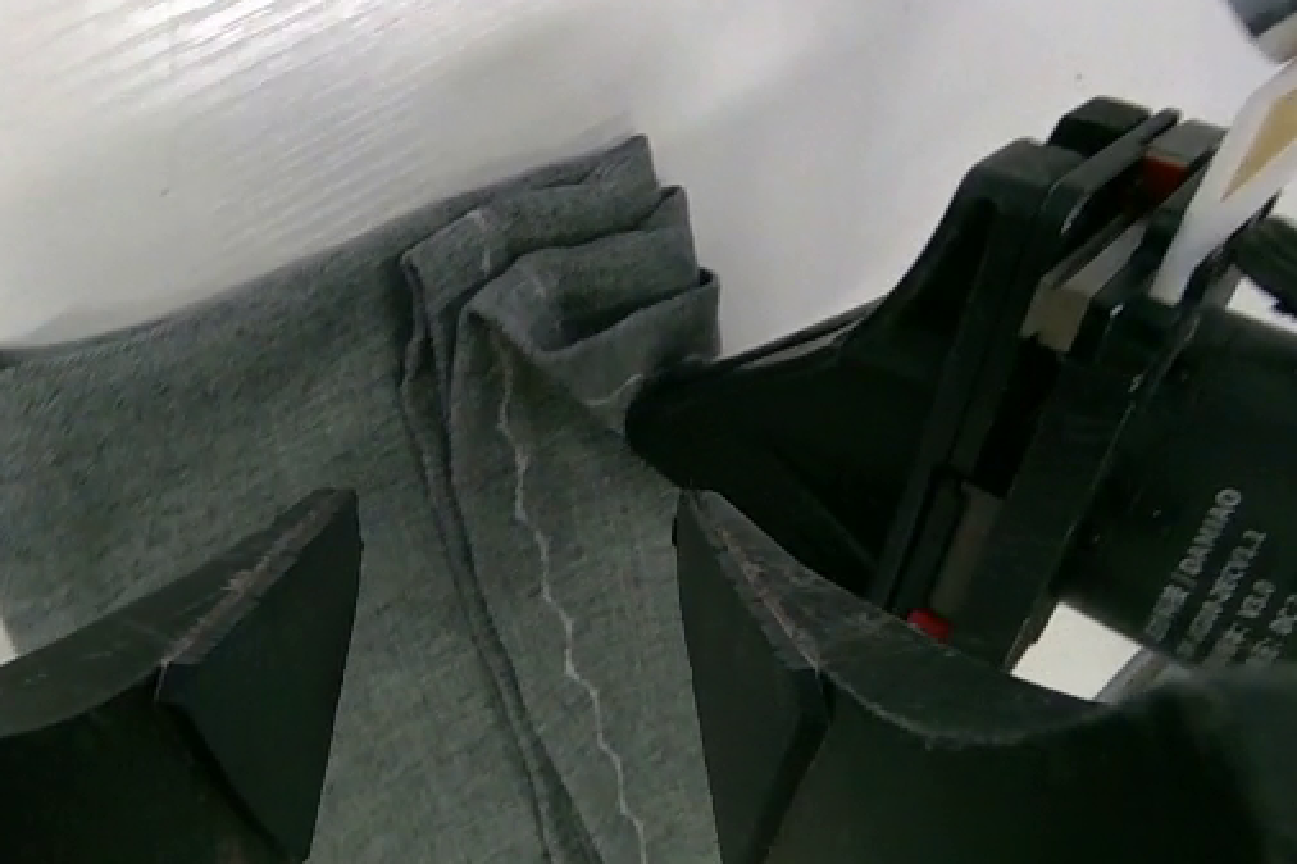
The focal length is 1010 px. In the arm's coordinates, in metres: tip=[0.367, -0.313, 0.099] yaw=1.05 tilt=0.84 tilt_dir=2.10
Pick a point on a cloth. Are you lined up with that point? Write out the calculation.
Cloth: pixel (449, 367)
Going straight down, the gripper lands at: (344, 407)
Offset right in the image ≈ 0.022 m
Offset up in the image ≈ 0.008 m
Image right, in the arm's axes = (cos(yaw), sin(yaw)) = (cos(1.05), sin(1.05)) = (0.498, 0.867)
Image up, in the arm's axes = (-sin(yaw), cos(yaw)) = (-0.867, 0.498)
Move = offset right * image right + offset up * image up = 0.022 * (0.498, 0.867) + 0.008 * (-0.867, 0.498) = (0.004, 0.023) m
Goal = tip + move = (0.367, -0.313) + (0.004, 0.023) = (0.371, -0.290) m
Length of the move = sqrt(0.004^2 + 0.023^2) = 0.023 m
Lined up (within 0.02 m)? 0.023 >= 0.02, so no
